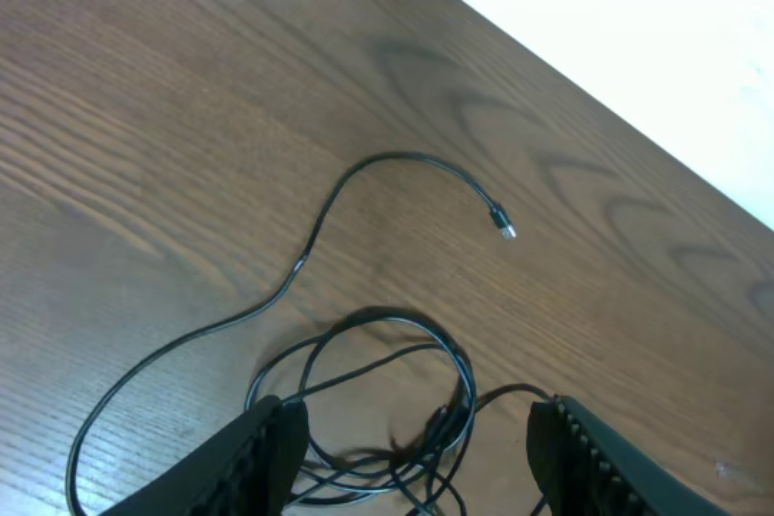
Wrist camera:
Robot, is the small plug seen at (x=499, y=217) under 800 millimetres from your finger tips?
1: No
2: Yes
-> 2
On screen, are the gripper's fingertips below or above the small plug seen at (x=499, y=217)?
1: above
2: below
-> 2
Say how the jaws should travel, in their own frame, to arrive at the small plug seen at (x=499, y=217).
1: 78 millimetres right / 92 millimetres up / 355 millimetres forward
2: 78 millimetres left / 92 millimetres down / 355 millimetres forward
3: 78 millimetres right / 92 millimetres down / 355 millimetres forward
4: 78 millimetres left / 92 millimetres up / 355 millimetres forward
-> 3
